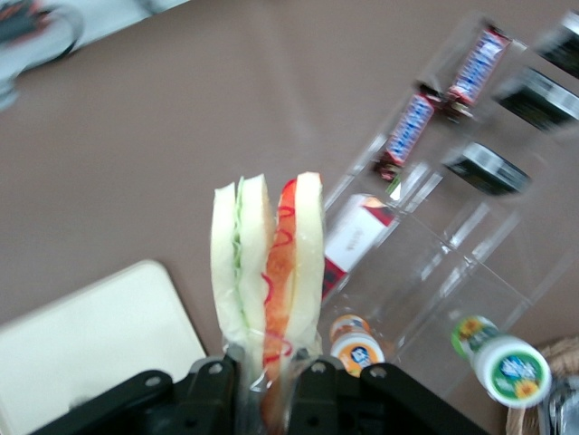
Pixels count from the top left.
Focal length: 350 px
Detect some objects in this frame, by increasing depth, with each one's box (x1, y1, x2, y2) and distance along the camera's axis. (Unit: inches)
1. small black box: [496, 68, 579, 130], 14.5 in
2. small black box: [444, 142, 530, 196], 14.7 in
3. chocolate bar: [445, 26, 511, 117], 18.1 in
4. chocolate bar: [374, 93, 435, 182], 18.4 in
5. clear plastic tray: [319, 14, 579, 397], 20.4 in
6. white tray: [0, 261, 205, 435], 22.7 in

